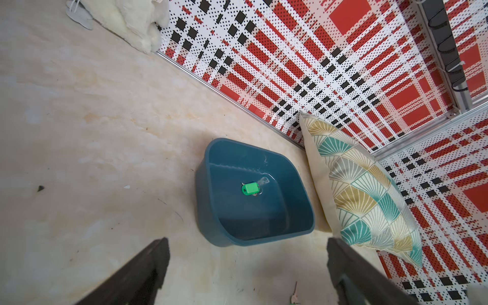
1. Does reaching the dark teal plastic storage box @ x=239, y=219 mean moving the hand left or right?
left
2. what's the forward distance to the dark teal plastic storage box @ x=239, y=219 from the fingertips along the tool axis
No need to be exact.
~16 cm
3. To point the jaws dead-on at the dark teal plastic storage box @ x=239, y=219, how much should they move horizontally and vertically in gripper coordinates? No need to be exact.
1 cm left and 16 cm down
